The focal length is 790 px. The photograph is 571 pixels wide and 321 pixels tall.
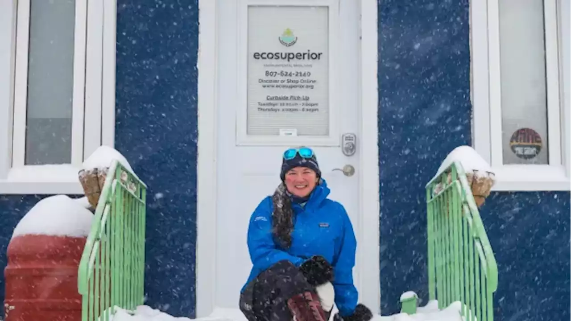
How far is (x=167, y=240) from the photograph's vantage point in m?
5.63

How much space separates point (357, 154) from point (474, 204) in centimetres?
146

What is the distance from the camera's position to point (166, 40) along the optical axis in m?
5.79

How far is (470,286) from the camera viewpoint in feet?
14.9

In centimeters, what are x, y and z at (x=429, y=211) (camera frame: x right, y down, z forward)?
(98, 35, 535)

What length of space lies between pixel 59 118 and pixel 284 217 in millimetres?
2300

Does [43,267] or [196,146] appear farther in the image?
[196,146]

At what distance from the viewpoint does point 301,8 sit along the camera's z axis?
595 centimetres

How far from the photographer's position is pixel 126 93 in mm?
5750

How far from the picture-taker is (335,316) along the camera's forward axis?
4332 mm

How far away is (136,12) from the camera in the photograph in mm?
5809

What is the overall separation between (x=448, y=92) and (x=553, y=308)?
1727mm

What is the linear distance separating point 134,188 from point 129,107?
2.54ft

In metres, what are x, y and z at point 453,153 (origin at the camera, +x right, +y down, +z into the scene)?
(1.09, -0.04, 5.10)

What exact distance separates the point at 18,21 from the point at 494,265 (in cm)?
388

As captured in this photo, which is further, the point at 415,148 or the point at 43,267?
the point at 415,148

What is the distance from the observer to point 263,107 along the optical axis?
19.3ft

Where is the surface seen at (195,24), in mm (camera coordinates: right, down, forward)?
(-659, -999, 5785)

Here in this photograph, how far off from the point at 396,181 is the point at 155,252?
1.80 meters

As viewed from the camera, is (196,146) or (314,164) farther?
(196,146)

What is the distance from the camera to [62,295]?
4750mm
